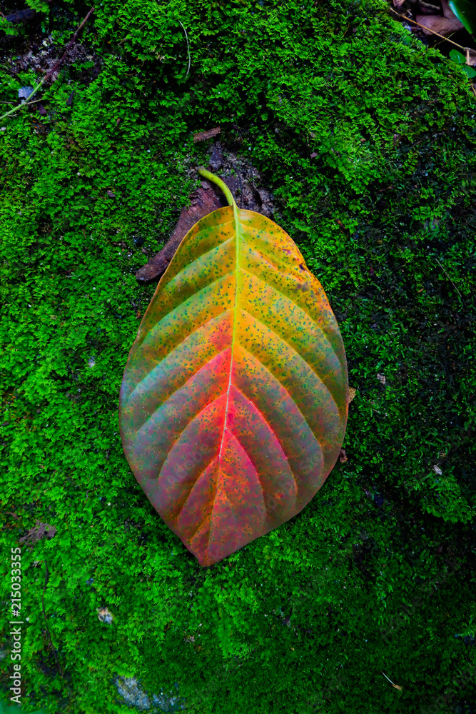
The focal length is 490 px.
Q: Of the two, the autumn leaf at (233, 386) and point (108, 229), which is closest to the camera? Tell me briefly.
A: Going with the autumn leaf at (233, 386).
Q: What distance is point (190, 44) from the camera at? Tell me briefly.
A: 192 millimeters or so.
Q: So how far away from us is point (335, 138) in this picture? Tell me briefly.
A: 199 millimeters.
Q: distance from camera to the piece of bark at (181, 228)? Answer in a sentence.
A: It's about 203 millimeters away.
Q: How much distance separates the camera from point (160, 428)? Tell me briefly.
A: Somewhere near 179 millimeters.
